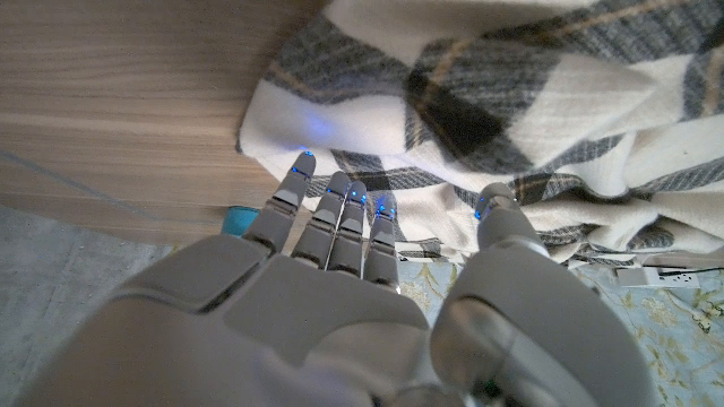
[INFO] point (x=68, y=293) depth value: 46.3 cm
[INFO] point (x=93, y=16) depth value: 10.9 cm
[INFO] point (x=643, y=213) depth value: 22.4 cm
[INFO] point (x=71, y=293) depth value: 46.8 cm
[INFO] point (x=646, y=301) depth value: 65.2 cm
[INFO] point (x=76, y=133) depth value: 19.8 cm
